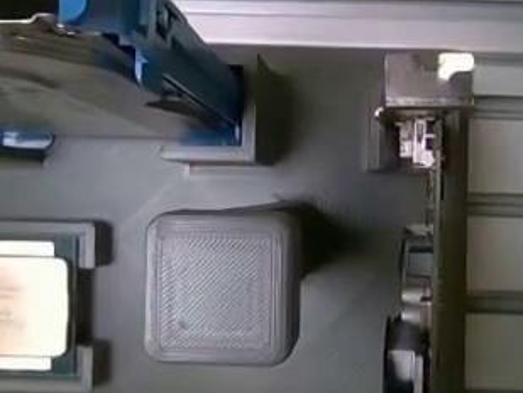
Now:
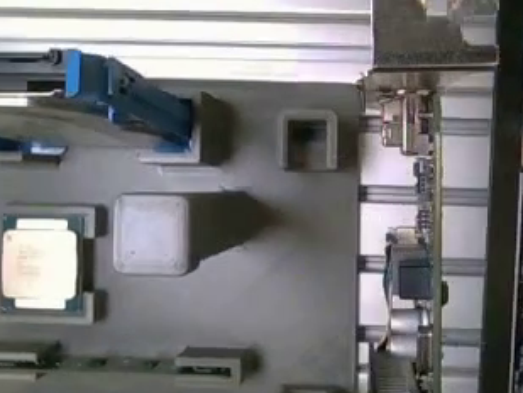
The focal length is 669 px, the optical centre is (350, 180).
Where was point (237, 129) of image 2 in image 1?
[299, 114]
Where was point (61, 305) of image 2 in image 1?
[45, 365]
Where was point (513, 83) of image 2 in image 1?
out of view
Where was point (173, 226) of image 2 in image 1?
[264, 276]
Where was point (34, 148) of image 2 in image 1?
[7, 139]
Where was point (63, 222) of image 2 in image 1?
[48, 246]
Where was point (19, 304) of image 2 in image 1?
out of view
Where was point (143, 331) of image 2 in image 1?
out of view
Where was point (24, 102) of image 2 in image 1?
out of view
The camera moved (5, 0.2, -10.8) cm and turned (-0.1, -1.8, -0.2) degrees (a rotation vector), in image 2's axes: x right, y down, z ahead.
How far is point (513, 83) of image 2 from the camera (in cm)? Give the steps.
In image 1: out of view, so can't triangulate
Estimated depth ≈ 35.6 cm
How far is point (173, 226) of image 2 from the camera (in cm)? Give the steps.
In image 1: (264, 276)
Lens distortion: small
Without the rotation = (264, 276) rotated by (0.1, 1.8, 0.2) degrees = (285, 274)
Parallax in x = 285 − 173 = 112 px
Pixels from centre = 285 − 350 = -65 px
Depth = (focal length × move right − pixels from centre × move ahead) / parallax = (669 × 5 − (-65) × (-10.8)) / 112 = (3345 − 702) / 112 = 2643 / 112 = 23.6 cm
